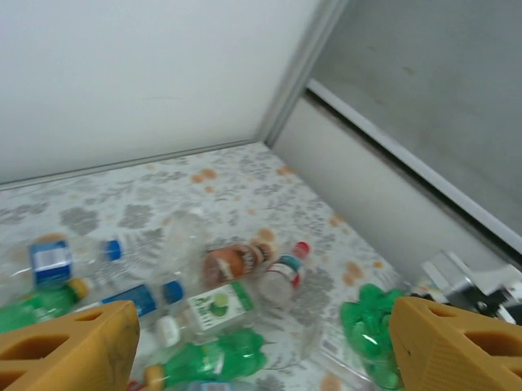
Question: Moving the blue label at <51, 258> horizontally to reach the green bottle at <231, 358>: right or left?
Answer: Right

Question: To get the green bottle at <231, 358> to the blue cap at <173, 289>, which way does it have to go in the frame: down or up?
Answer: Up

Question: Which horizontal direction must the blue cap at <173, 289> itself travel to be centred in the picture?
Answer: Right

Question: To drag the blue label at <51, 258> across to the green bottle at <231, 358>, does it go up or down in the image?
Answer: Down

